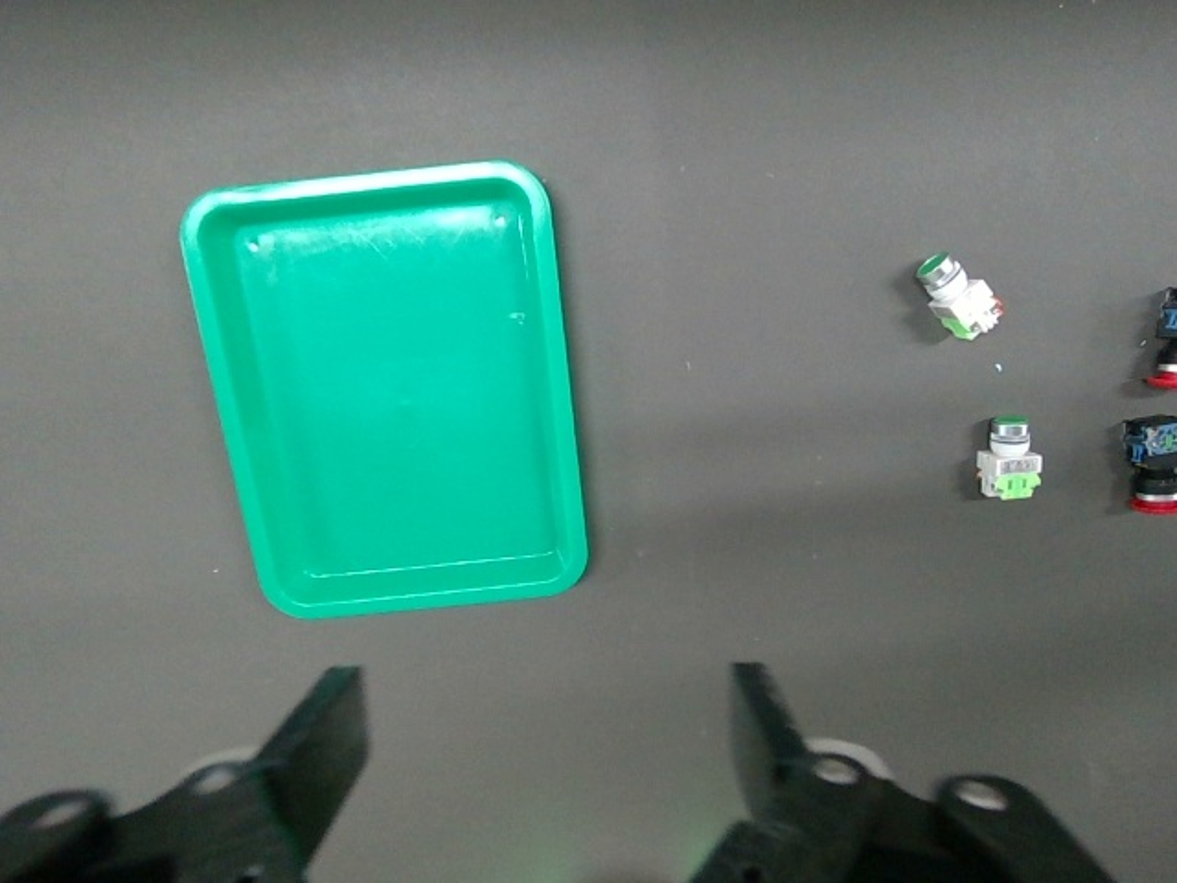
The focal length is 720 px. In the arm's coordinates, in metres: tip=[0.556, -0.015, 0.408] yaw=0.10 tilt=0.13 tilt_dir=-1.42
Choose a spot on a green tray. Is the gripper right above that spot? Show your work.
Green tray: at (381, 322)
Where the gripper would land: (577, 415)
Gap right in the image ≈ -0.149 m
Gap up in the image ≈ 0.076 m
Image right, in the arm's axes = (cos(yaw), sin(yaw)) = (cos(0.10), sin(0.10)) = (0.995, 0.100)
Image up, in the arm's axes = (-sin(yaw), cos(yaw)) = (-0.100, 0.995)
Move = gap right × image right + gap up × image up = -0.149 × (0.995, 0.100) + 0.076 × (-0.100, 0.995) = (-0.156, 0.061) m
New position = tip + move = (0.556, -0.015) + (-0.156, 0.061) = (0.400, 0.046) m
Distance to move = √((-0.156)² + 0.061²) = 0.168 m
Lined up (within 0.02 m)? 0.168 ≥ 0.02, so no
